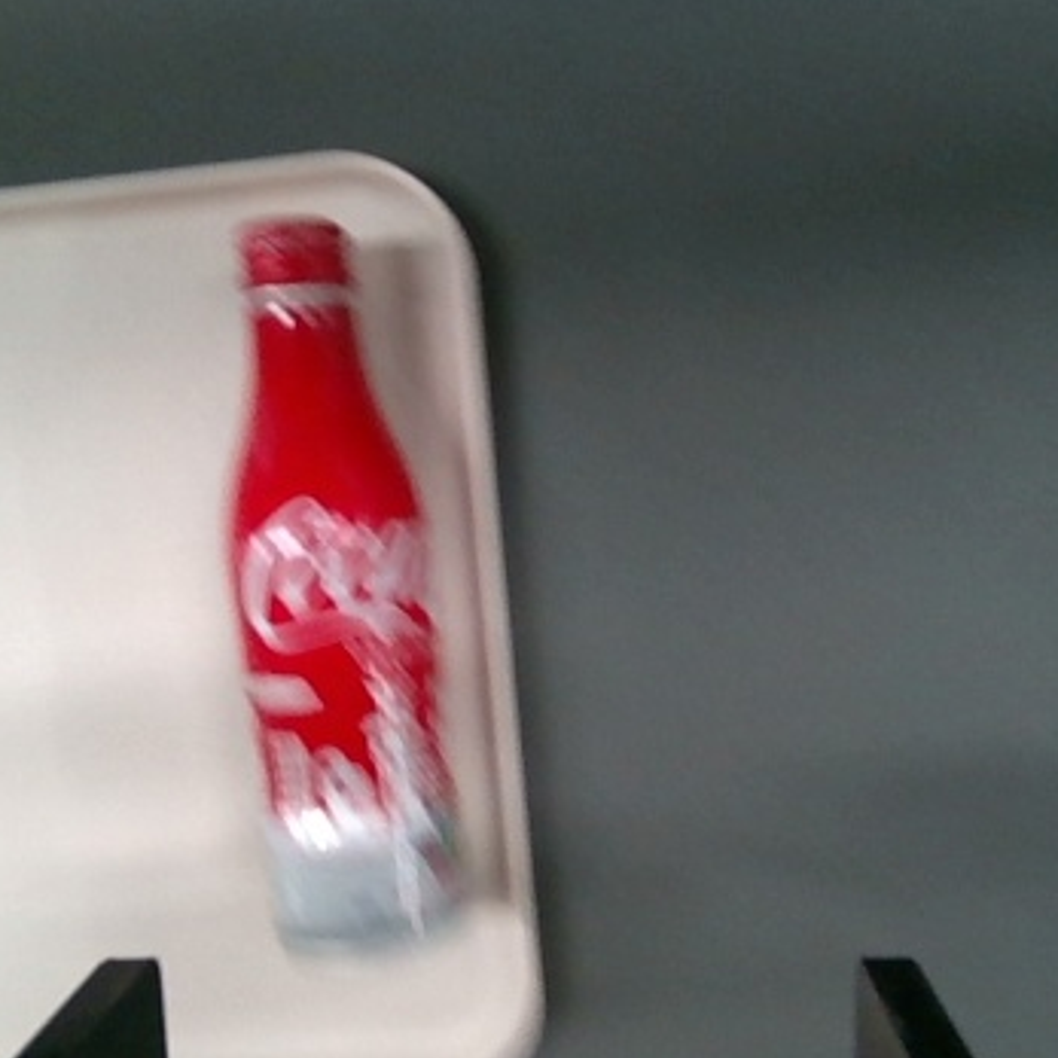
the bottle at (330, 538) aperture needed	5.0 cm.
